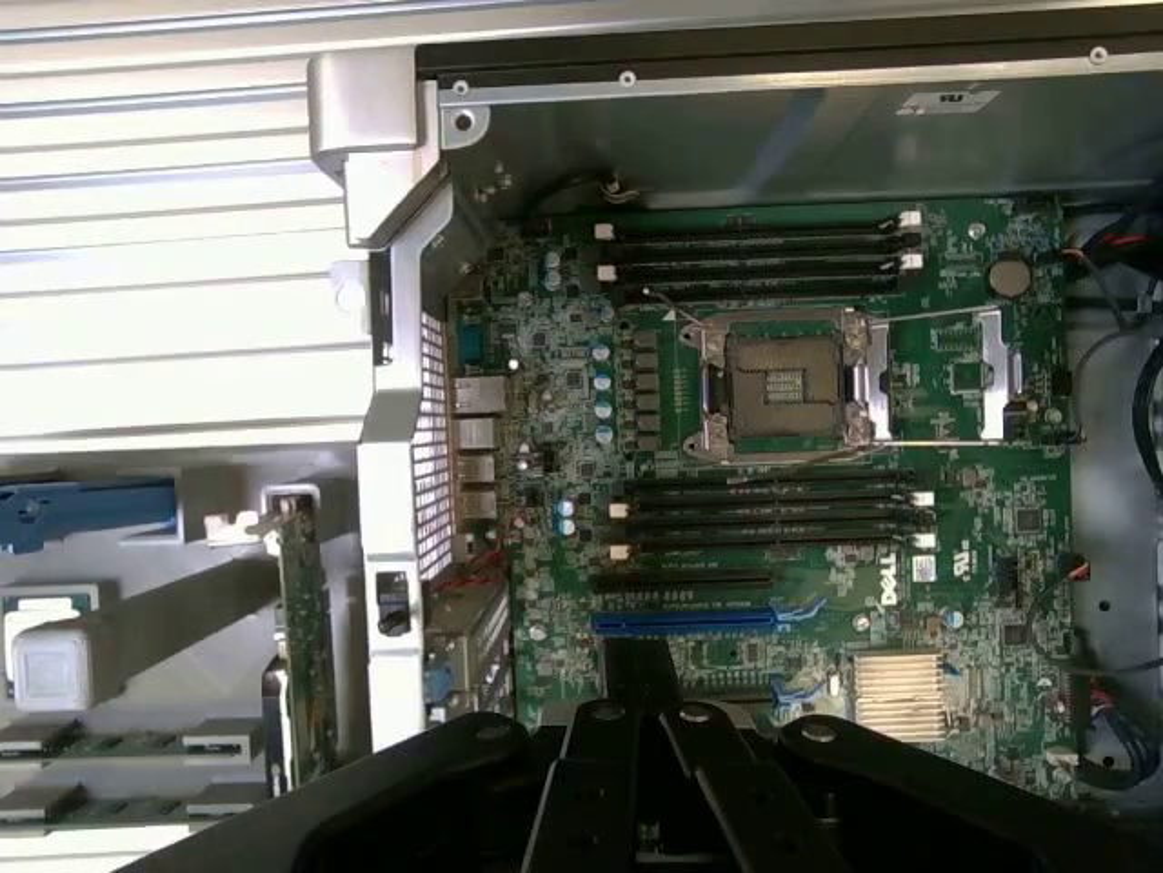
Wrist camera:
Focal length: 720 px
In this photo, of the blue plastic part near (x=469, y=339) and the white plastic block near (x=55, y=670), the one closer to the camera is the white plastic block.
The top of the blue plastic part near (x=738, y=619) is 0.7 in above the work surface.
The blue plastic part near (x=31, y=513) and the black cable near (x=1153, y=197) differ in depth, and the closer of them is the blue plastic part.
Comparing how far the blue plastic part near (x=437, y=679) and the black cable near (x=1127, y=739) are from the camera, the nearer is the blue plastic part.
